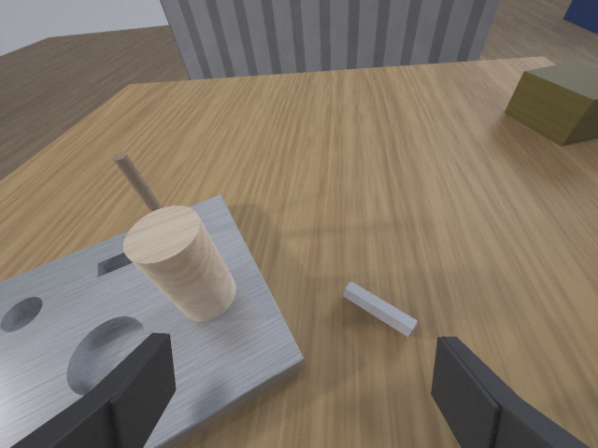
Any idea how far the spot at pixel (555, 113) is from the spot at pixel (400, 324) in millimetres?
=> 195 mm
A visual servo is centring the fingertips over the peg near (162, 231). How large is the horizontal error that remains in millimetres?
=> 57 mm
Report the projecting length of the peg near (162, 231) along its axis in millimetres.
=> 45 mm
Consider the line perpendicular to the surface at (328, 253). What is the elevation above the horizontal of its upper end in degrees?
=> 90 deg
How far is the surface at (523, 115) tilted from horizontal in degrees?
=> 90 deg
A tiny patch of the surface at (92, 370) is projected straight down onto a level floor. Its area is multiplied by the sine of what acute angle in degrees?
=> 90 deg
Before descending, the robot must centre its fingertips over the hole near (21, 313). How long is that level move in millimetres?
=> 137 mm
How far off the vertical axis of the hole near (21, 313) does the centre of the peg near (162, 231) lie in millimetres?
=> 90 mm
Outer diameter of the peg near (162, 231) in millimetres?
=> 25 mm
